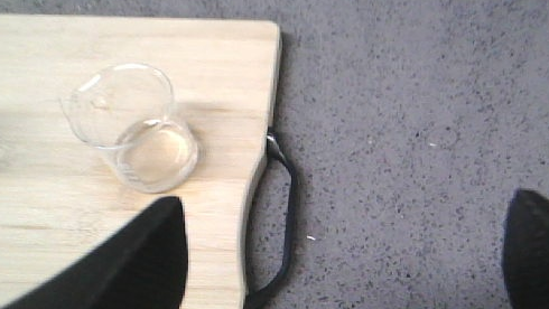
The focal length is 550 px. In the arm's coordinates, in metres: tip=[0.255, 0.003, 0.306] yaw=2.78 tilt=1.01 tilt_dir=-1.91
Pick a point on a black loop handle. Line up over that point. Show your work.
Black loop handle: pixel (256, 299)
Going straight down, the gripper lands: below the picture
Error right in the picture ≈ -0.058 m
Error up in the picture ≈ 0.037 m
Picture right, in the arm's axes = (cos(yaw), sin(yaw)) = (cos(2.78), sin(2.78)) = (-0.935, 0.354)
Picture up, in the arm's axes = (-sin(yaw), cos(yaw)) = (-0.354, -0.935)
Move = error right × picture right + error up × picture up = -0.058 × (-0.935, 0.354) + 0.037 × (-0.354, -0.935) = (0.041, -0.055) m
Goal = tip + move = (0.255, 0.003) + (0.041, -0.055) = (0.296, -0.052) m
Length of the move = √(0.041² + (-0.055)²) = 0.069 m
Already lined up (within 0.02 m)? 0.069 ≥ 0.02, so no
